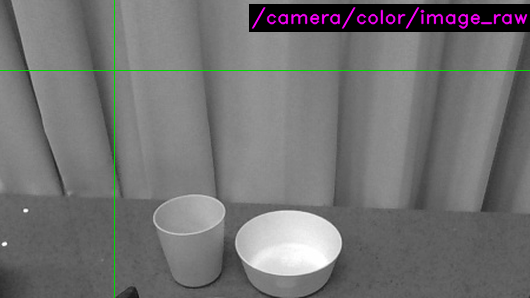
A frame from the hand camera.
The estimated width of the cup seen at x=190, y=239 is 6.7cm.
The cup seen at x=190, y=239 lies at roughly 48.5cm from the camera.
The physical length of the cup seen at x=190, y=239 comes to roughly 10.5cm.
